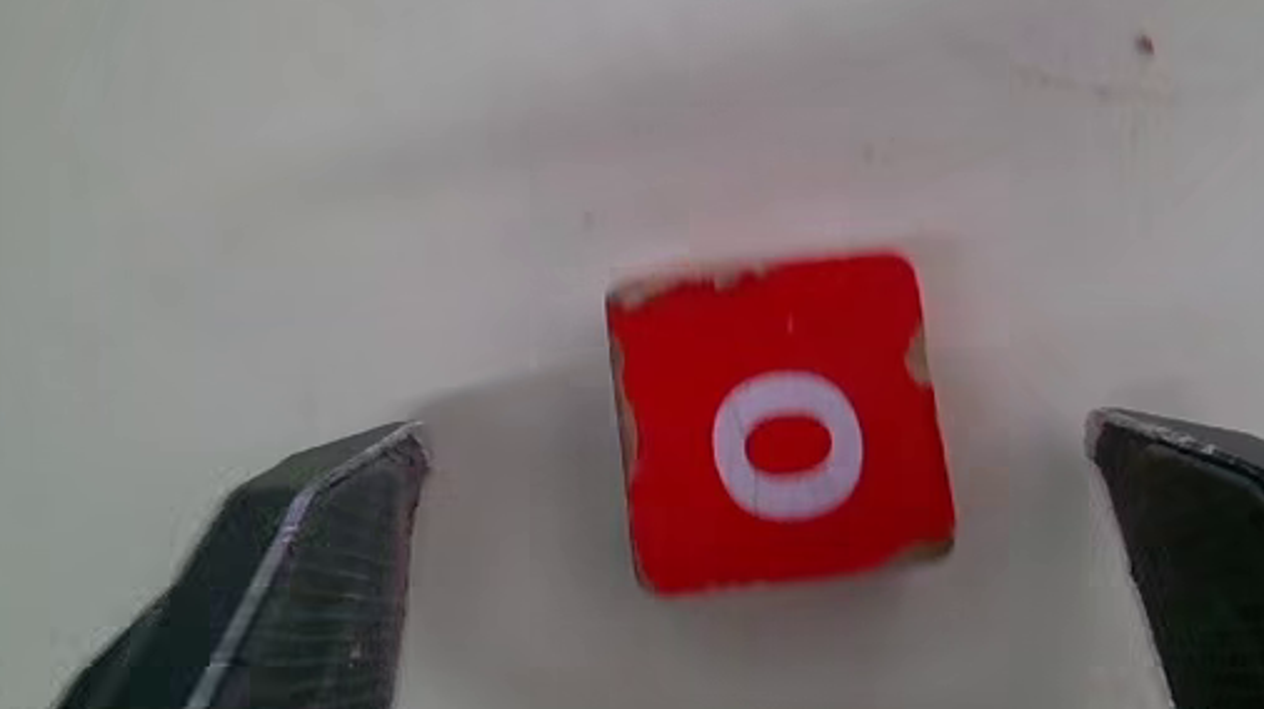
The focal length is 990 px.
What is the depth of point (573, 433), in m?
0.10
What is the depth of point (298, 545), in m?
0.07
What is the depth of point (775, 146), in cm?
10.9
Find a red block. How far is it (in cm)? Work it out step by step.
Position in the image: (775, 398)
Edge pixels: (761, 265), (799, 577)
Span in the image = √((799 − 761)² + (577 − 265)²) = 314 px
Real span ≈ 3.0 cm
Distance from the camera = focal length × real span ÷ span in the image = 990 × 3.0 ÷ 314 = 9.5 cm
